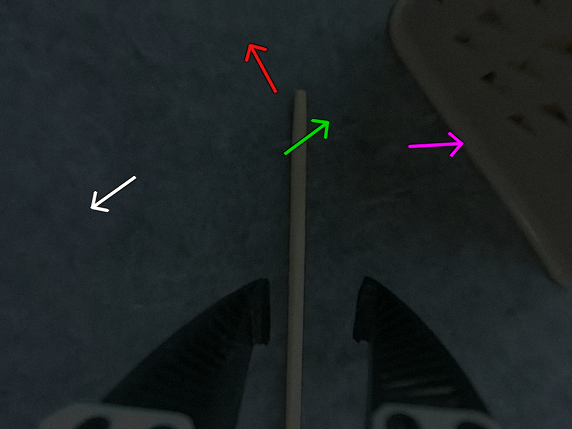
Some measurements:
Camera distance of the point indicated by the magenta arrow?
~15.9 cm
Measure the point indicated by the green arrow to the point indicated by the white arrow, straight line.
~9.3 cm
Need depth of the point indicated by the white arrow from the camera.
~14.9 cm
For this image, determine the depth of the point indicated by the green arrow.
~15.6 cm
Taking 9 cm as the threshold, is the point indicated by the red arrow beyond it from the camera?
Yes
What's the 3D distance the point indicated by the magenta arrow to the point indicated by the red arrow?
~9.0 cm
